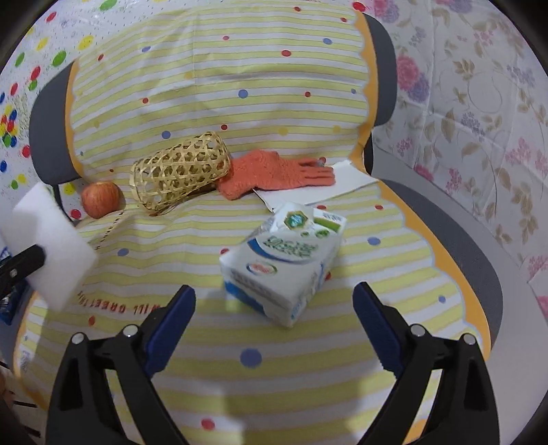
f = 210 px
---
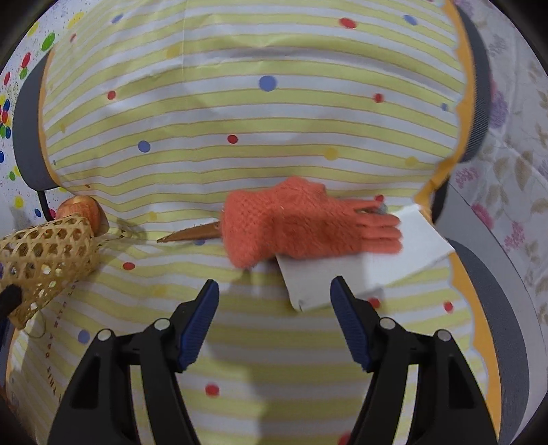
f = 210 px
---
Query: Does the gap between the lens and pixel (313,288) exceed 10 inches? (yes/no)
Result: no
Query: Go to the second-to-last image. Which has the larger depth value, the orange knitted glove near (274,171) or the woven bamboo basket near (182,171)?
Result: The farther one is the orange knitted glove.
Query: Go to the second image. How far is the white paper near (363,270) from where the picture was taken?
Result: I'd say 7.2 inches.
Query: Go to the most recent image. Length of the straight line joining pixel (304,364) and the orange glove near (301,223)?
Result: Estimated: 4.8 inches.
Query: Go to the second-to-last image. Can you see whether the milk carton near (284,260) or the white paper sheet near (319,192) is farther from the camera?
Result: Farther: the white paper sheet
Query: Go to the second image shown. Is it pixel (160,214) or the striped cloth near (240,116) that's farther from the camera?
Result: Pixel (160,214), it's more distant.
